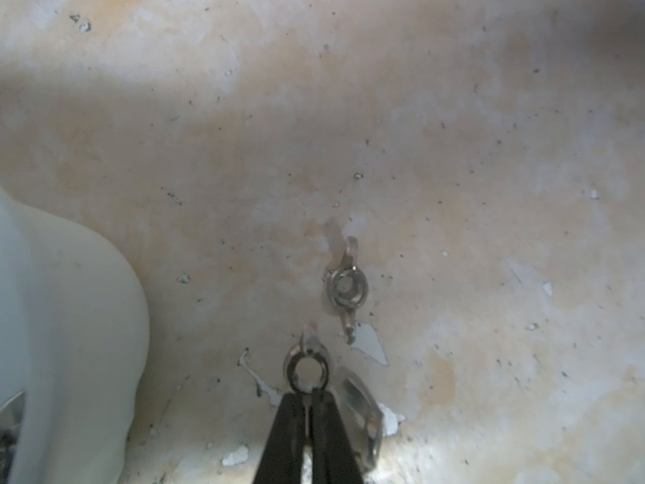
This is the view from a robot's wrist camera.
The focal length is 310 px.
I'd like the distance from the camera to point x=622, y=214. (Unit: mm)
About 132 mm
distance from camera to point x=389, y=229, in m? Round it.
About 0.13 m
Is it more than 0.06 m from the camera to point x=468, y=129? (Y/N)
Y
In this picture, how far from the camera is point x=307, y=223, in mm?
About 126 mm
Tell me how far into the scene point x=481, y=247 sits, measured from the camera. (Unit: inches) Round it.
About 5 in
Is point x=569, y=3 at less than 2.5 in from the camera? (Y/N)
N
